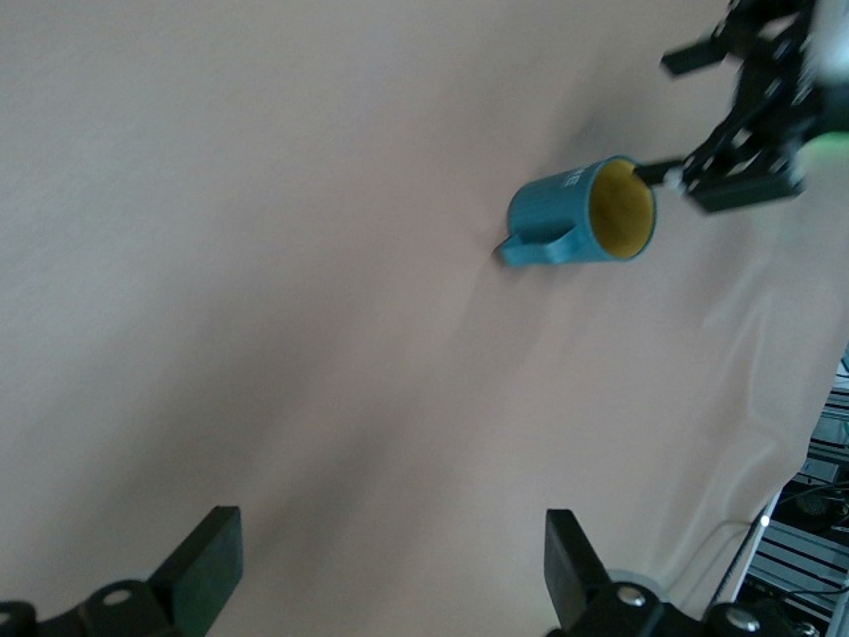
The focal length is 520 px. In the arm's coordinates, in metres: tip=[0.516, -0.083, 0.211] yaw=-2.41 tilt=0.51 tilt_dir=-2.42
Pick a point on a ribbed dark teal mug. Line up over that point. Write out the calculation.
Ribbed dark teal mug: pixel (579, 215)
Going straight down, the gripper lands at: (258, 392)
Gap right in the picture ~ 0.219 m
Gap up in the picture ~ 0.120 m
Picture right, in the arm's axes = (cos(yaw), sin(yaw)) = (cos(-2.41), sin(-2.41)) = (-0.744, -0.668)
Picture up, in the arm's axes = (-sin(yaw), cos(yaw)) = (0.668, -0.744)
Move = gap right * picture right + gap up * picture up = 0.219 * (-0.744, -0.668) + 0.120 * (0.668, -0.744) = (-0.083, -0.236) m
New position = tip + move = (0.516, -0.083) + (-0.083, -0.236) = (0.433, -0.319) m
Distance to move = sqrt((-0.083)**2 + (-0.236)**2) = 0.250 m
Lined up before moving (within 0.02 m)? 0.250 >= 0.02, so no
